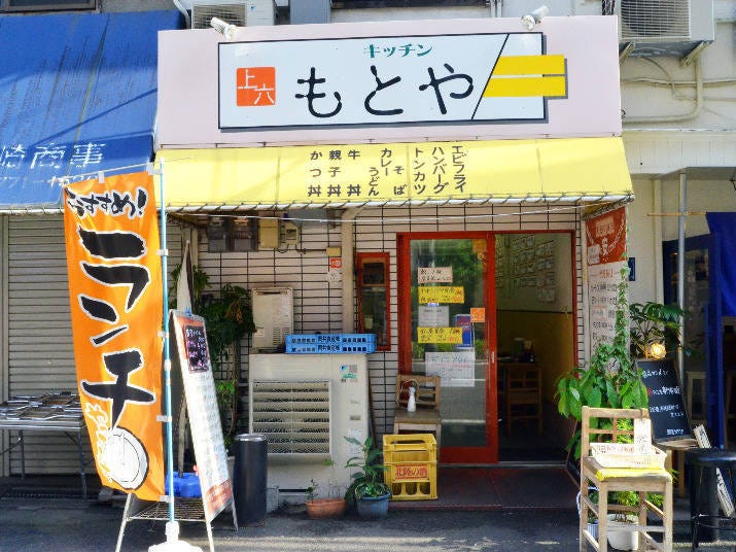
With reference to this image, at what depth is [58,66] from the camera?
824 centimetres

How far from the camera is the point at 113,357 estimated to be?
595cm

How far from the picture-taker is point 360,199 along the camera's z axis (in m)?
6.68

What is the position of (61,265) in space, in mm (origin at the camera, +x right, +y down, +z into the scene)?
(-3917, -138, 8885)

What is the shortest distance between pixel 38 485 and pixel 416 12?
7440 mm

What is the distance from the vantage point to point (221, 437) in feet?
23.0

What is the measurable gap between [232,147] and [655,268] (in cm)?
530

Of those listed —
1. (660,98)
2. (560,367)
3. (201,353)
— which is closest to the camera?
(201,353)

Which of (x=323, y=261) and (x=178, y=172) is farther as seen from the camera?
(x=323, y=261)

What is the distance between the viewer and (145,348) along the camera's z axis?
5904 millimetres

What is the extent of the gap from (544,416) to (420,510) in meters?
3.85

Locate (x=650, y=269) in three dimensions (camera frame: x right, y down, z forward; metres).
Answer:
(3.49, -0.08, 8.67)

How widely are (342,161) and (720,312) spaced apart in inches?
176

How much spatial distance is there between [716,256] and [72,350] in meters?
7.72

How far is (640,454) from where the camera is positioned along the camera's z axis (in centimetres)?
569

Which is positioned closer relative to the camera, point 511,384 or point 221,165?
point 221,165

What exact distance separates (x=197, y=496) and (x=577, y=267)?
209 inches

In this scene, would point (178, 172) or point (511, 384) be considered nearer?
point (178, 172)

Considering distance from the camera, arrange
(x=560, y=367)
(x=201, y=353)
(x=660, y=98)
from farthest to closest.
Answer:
(x=560, y=367) → (x=660, y=98) → (x=201, y=353)

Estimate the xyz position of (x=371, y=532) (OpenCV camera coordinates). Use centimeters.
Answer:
(3, 255, 693)

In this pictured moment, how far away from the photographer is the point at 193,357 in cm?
663

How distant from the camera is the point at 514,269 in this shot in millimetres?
12322

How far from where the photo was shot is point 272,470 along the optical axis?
25.7 feet
